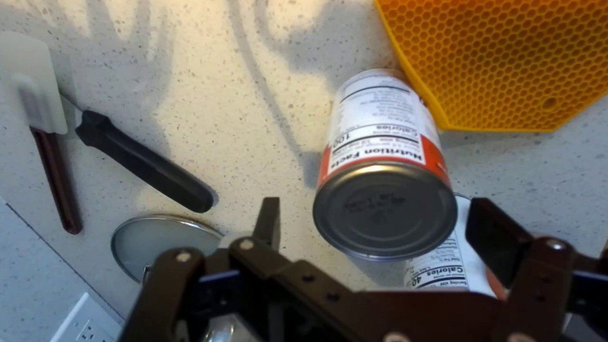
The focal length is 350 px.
Check whether the spot at pixel (544, 105) lies at a greater depth than the black-handled knife @ (147, 162).
=> no
How far away does the spot at pixel (200, 34) sit from the point where this was shot?
=> 0.252 m
Can you tell how far the spot at pixel (72, 46) is from the camera?
=> 0.273 m
what is distance of the spot at pixel (364, 160) to the camera
=> 0.172 m
what is distance of the spot at pixel (425, 315) to the camera
=> 0.087 m
